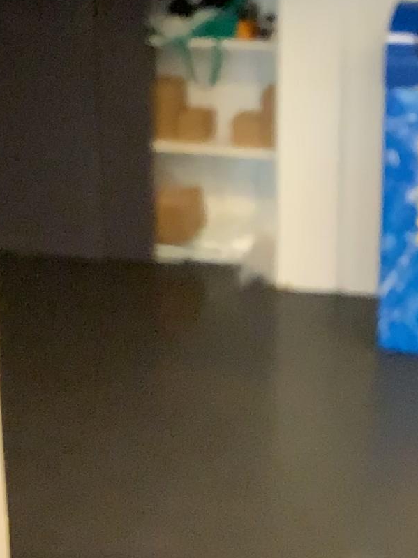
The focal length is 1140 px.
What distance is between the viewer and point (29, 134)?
4.34 m

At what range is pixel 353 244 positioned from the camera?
3.98 m

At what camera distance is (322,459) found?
2.94 metres

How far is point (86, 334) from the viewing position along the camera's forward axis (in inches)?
148

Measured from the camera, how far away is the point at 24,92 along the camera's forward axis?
14.1 feet

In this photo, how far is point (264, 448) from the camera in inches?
118

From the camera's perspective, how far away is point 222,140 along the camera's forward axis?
4298 millimetres

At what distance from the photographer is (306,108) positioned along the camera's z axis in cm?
388

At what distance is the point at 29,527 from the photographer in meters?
2.66
